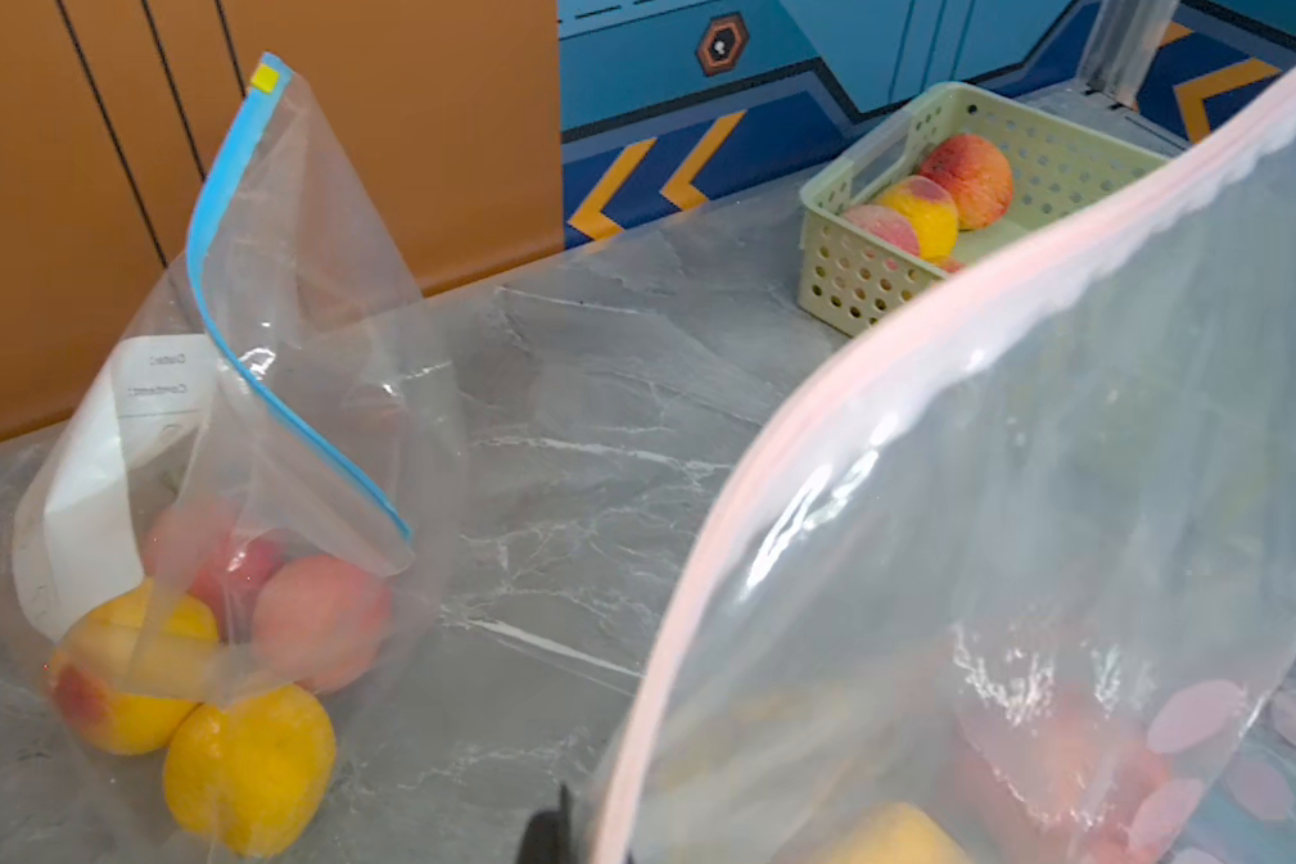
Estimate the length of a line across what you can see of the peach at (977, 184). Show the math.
True span ≈ 6.5 cm
Edges: (944, 141), (1001, 215)
Span in pixels = √((1001 - 944)² + (215 - 141)²) = 93 px
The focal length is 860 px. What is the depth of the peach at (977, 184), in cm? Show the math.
Distance = focal length · true span / span in pixels = 860 · 6.5 / 93 = 60.1 cm
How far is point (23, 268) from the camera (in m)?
0.497
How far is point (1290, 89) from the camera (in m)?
0.146
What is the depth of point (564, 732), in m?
0.404
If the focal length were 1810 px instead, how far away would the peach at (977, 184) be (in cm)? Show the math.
Distance = focal length · true span / span in pixels = 1810 · 6.5 / 93 = 126.5 cm
